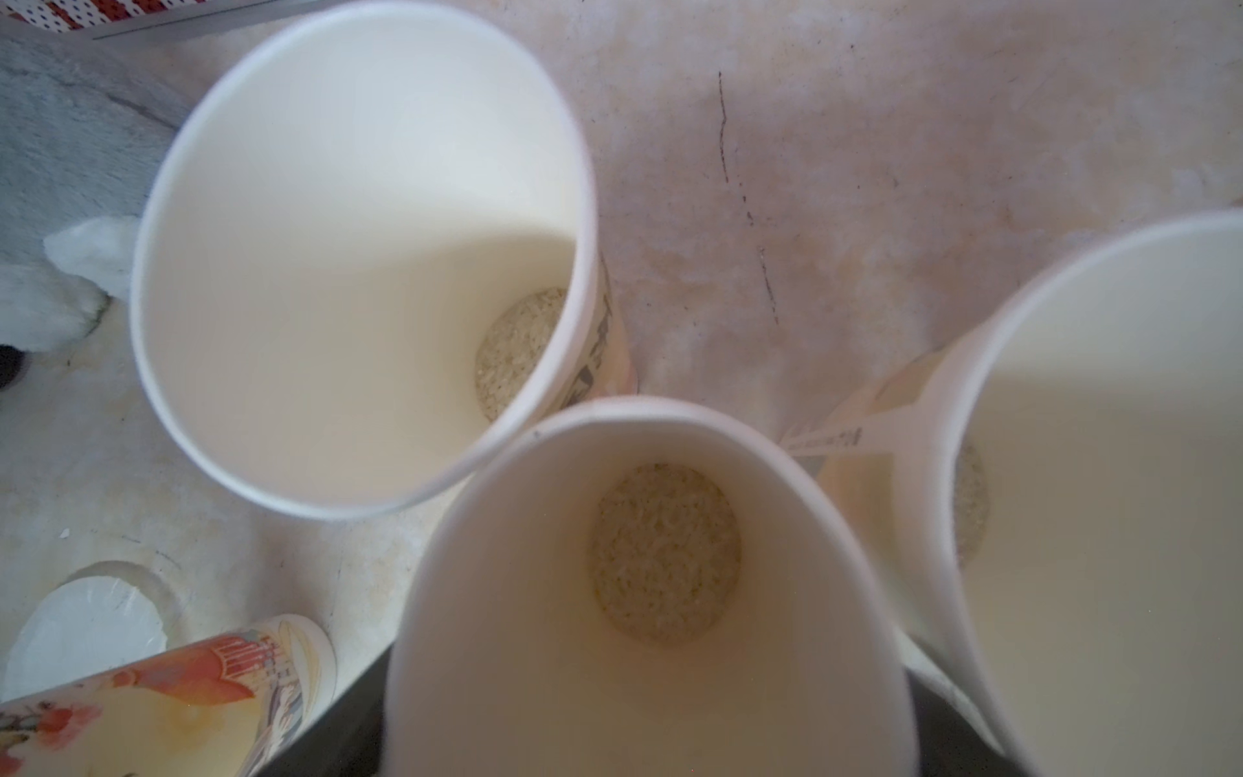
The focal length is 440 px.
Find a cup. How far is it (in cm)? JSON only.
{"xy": [373, 195], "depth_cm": 10.5}
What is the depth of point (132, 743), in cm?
14.9
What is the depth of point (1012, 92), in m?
0.24
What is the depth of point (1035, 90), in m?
0.23
